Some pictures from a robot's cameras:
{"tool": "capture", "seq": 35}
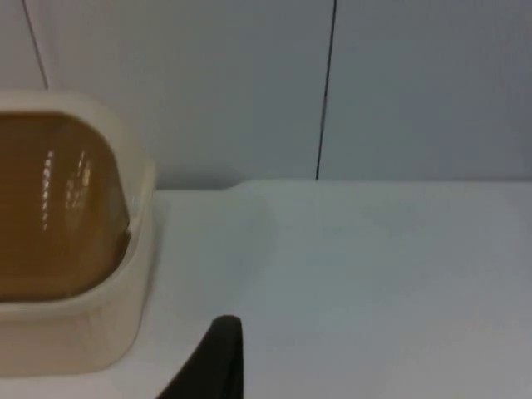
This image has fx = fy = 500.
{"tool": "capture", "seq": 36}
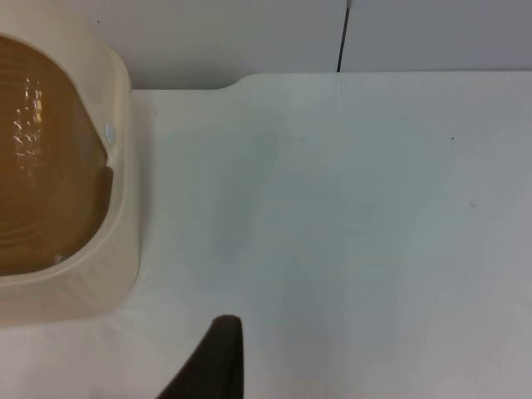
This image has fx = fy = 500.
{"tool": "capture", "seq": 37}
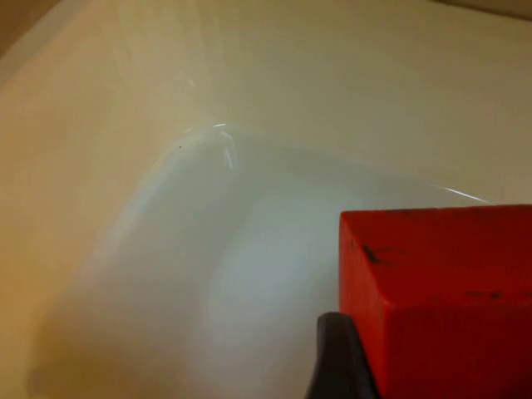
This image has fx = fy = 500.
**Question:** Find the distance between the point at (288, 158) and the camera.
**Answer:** Around 34.0 centimeters.

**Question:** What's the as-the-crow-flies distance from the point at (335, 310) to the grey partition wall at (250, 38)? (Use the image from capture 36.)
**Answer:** Around 34.8 centimeters.

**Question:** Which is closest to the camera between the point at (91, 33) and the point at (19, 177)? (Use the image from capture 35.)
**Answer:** The point at (19, 177).

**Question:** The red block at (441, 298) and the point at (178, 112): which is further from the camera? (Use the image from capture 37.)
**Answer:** The point at (178, 112).

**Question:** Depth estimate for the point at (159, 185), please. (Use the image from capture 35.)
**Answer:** Around 85.1 centimeters.

